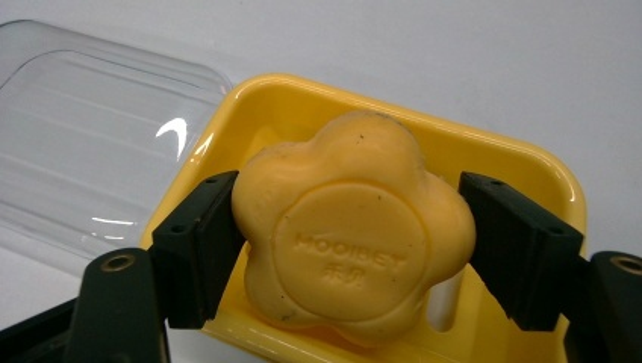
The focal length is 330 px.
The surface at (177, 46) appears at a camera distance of 18 cm.
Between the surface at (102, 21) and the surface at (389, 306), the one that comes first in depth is the surface at (389, 306).
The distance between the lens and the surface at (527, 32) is 19 cm.
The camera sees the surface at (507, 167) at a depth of 12 cm.
